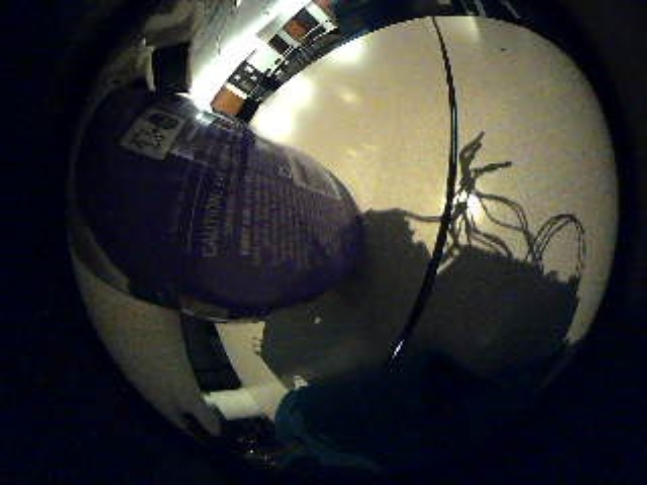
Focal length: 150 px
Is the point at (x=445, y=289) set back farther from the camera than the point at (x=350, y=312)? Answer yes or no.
no
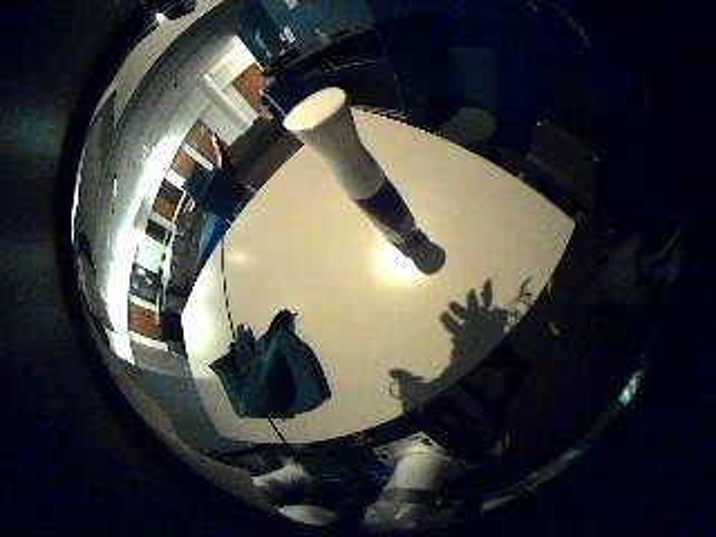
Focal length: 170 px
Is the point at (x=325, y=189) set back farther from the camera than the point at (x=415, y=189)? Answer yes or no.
yes
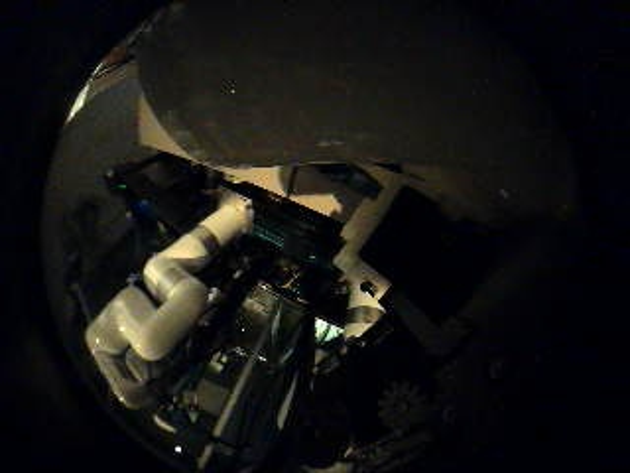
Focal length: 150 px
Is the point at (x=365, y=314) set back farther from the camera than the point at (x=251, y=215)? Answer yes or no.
no
